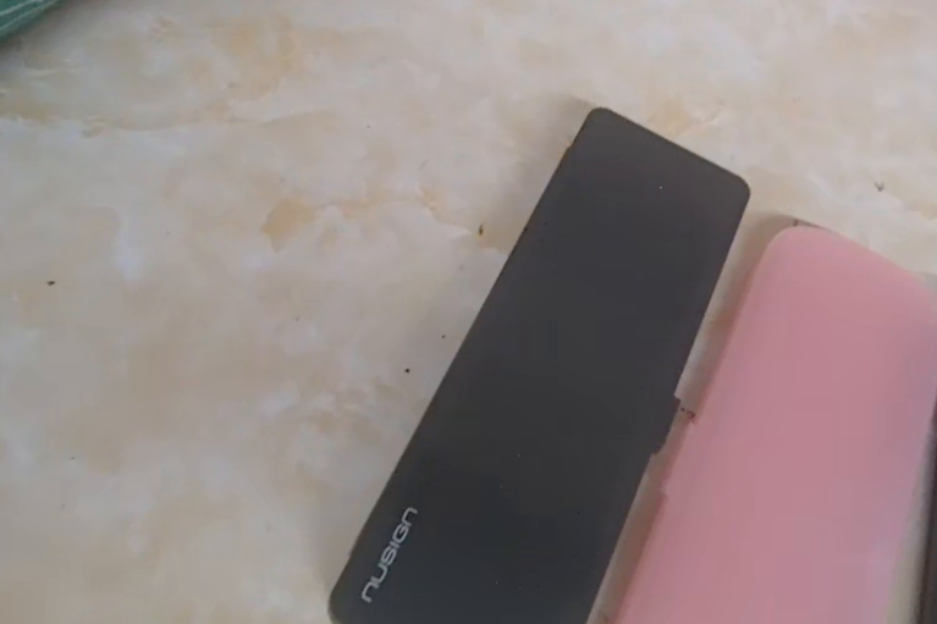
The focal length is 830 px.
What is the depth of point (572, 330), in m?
0.269
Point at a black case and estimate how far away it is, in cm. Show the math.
Location: (483, 550)
Edge pixels: (449, 367), (649, 458)
Size in pixels = sqrt((649 - 449)**2 + (458 - 367)**2) = 220 px
Physical size ~ 6.7 cm
Distance = focal length * physical size / size in pixels = 830 * 6.7 / 220 = 25.3 cm
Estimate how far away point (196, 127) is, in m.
0.303
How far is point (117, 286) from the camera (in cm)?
27.3
